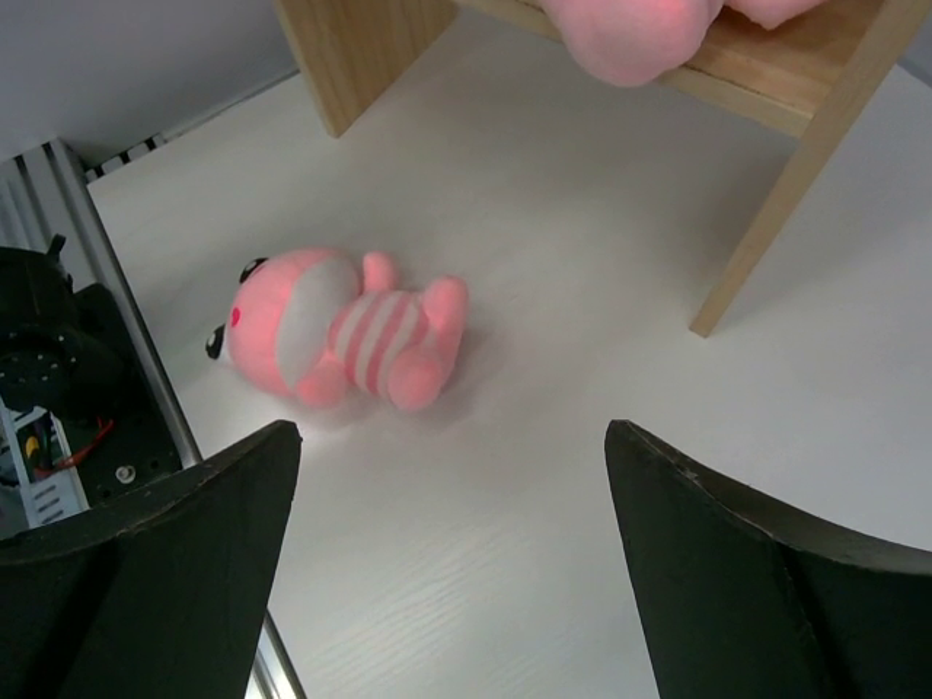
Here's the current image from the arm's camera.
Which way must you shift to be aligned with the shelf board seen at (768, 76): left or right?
right
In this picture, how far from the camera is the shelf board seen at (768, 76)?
25.6 centimetres
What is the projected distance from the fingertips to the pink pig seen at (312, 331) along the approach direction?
18.3 centimetres
